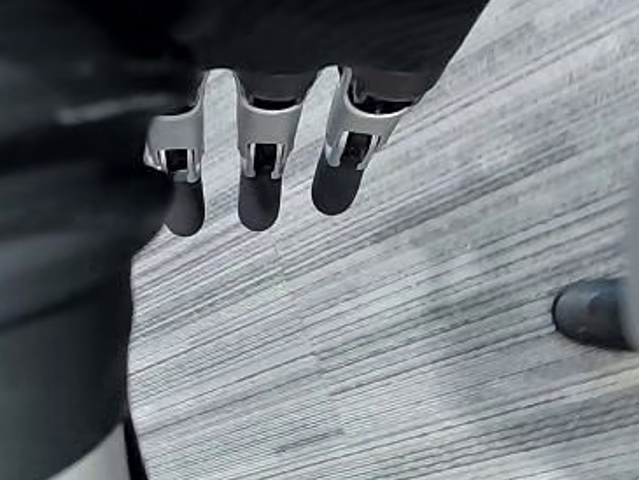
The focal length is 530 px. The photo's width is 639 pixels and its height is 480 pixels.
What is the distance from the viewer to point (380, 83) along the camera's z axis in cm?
10.9

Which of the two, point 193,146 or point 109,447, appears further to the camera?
point 193,146

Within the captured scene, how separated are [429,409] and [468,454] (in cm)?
5.7

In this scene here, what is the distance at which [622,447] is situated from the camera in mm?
534

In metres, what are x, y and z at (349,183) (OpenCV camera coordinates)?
(0.009, -0.018, 0.176)

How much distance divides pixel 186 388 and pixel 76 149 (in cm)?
73.0

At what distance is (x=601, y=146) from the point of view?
0.551m

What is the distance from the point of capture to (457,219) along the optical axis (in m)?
0.596

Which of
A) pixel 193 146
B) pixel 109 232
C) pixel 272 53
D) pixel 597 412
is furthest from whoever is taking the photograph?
pixel 597 412

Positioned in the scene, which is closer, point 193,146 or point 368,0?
point 368,0

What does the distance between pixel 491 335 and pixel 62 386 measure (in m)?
0.568

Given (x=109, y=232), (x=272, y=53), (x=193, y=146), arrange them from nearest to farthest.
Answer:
1. (x=109, y=232)
2. (x=272, y=53)
3. (x=193, y=146)

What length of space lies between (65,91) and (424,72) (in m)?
0.076

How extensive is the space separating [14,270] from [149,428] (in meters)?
0.783

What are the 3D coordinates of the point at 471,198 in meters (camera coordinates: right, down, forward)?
(0.156, -0.042, 0.591)

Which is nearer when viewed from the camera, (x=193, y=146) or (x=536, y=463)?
(x=193, y=146)

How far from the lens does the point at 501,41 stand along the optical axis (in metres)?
0.587

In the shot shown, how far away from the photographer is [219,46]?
0.238 ft

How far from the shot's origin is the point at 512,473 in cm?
56.7

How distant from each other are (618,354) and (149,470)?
60.6cm

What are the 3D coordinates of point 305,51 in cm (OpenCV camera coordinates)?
(-0.2, -2.8, 8.1)

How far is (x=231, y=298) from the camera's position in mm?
700

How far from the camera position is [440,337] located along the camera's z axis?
59.8 cm
